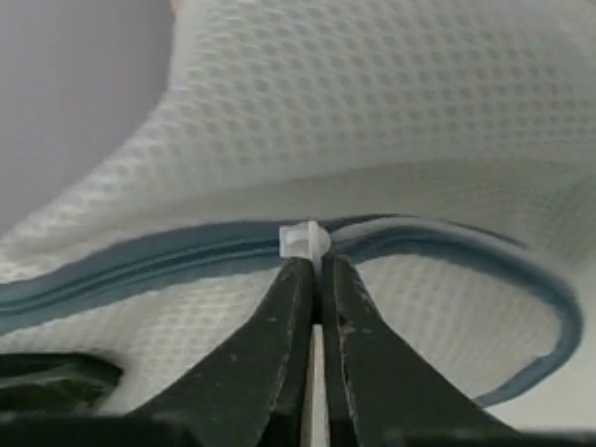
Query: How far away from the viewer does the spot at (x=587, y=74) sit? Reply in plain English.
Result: That's 177 mm.
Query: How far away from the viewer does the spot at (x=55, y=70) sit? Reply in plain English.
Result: That's 709 mm.
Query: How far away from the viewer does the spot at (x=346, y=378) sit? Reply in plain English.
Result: That's 89 mm.
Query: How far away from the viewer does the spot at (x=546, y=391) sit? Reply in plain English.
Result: That's 328 mm.
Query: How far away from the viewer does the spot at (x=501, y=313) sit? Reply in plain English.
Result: That's 197 mm.
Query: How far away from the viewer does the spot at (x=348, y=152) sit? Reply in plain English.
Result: That's 164 mm.
